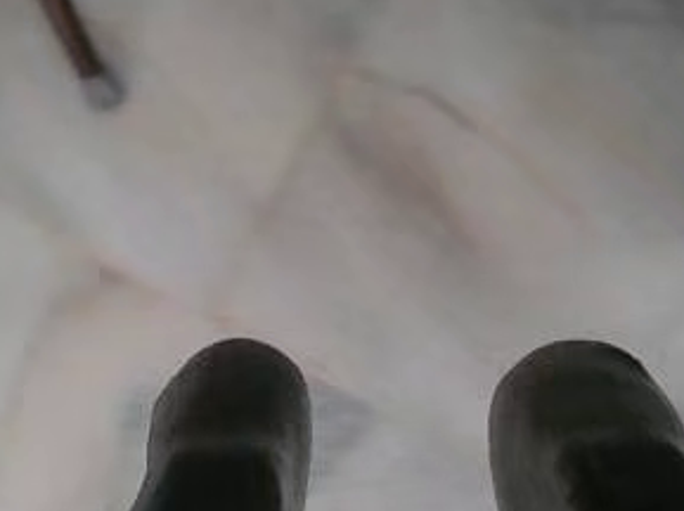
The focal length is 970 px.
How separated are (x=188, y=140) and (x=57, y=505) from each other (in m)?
0.281

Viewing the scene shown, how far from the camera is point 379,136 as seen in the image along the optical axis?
2.227 feet

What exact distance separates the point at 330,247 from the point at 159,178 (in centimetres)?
13.5

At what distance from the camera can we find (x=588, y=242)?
64.3cm

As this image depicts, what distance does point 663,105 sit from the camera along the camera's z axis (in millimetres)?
643

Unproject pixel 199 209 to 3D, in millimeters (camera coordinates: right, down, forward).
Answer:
(-100, -31, 702)

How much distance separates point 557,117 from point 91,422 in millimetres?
387

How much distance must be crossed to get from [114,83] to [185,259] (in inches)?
5.37

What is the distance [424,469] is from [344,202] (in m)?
0.189

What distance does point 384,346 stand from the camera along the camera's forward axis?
0.665m

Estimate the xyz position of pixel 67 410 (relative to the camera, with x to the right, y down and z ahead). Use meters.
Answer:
(-0.200, 0.114, 0.712)

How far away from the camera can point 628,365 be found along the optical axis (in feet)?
0.323

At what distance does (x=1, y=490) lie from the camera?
72.0 cm

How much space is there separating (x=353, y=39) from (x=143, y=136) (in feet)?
0.540

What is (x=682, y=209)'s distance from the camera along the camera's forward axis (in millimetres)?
634

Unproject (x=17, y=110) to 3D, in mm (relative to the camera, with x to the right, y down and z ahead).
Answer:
(-242, -107, 749)

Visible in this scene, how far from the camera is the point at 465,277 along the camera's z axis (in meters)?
0.658

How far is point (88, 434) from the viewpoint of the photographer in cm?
70.7
